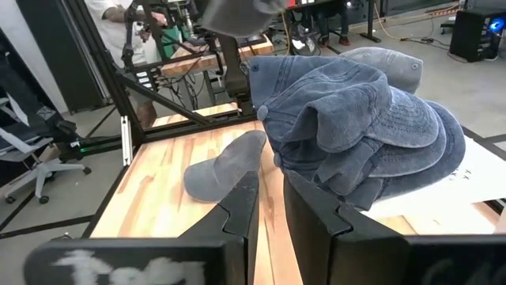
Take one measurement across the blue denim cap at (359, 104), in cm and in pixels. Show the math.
Actual size ≈ 19.8 cm
Edges: (254, 104), (427, 104)
Size in the image = 427 - 254 = 173 px
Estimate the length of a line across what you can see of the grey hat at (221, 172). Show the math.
Actual size ≈ 19.1 cm
Edges: (188, 193), (262, 148)
Size in the image = √((262 - 188)² + (193 - 148)²) = 87 px
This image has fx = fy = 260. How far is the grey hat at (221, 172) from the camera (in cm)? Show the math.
Distance from the camera = focal length × actual size / size in the image = 260 × 19.1 / 87 = 57.1 cm
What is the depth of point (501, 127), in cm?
177.8
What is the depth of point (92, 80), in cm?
376.1
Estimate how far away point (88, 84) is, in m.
3.78
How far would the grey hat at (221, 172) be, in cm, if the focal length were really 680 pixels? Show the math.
Distance from the camera = focal length × actual size / size in the image = 680 × 19.1 / 87 = 149.3 cm
